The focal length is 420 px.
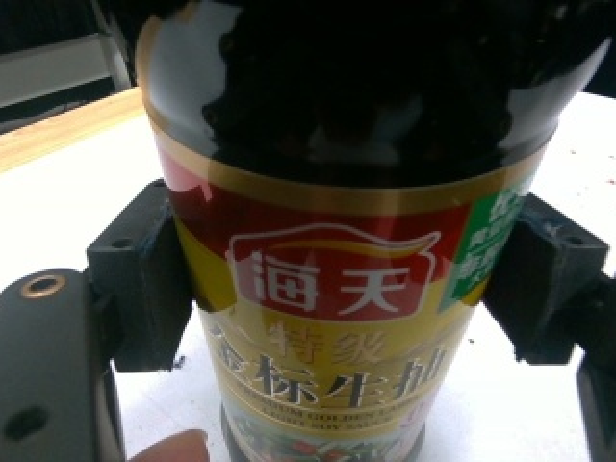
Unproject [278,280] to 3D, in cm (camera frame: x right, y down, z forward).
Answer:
(-0.5, 0.8, 6.6)

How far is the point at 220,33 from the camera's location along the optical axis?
0.149 feet

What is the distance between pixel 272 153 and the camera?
0.171 ft

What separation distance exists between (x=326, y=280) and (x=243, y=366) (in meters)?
0.03

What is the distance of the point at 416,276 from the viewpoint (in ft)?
0.21

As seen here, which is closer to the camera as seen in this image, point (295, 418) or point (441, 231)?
point (441, 231)

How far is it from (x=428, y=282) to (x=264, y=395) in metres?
0.04

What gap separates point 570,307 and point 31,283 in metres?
0.10

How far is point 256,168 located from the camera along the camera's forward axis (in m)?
0.05

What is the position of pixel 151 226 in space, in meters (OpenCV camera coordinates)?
(-0.030, -0.001, 0.079)

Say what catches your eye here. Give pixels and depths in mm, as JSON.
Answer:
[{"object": "bottle", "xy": [343, 289], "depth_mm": 65}]

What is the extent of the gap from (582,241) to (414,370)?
0.130 ft

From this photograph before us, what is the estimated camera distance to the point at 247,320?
0.245ft

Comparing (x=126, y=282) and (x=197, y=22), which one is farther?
(x=126, y=282)

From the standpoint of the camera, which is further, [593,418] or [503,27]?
[593,418]

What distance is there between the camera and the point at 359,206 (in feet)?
0.18

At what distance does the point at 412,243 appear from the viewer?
0.196ft

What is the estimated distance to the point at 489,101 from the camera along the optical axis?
48 millimetres
